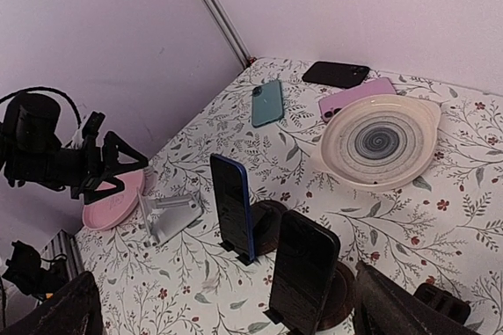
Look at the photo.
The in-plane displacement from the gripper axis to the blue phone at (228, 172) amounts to 0.2 inches right and 4.2 inches down.
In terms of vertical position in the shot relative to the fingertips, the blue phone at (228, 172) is further up.
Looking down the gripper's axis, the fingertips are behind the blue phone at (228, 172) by 9.8 inches.
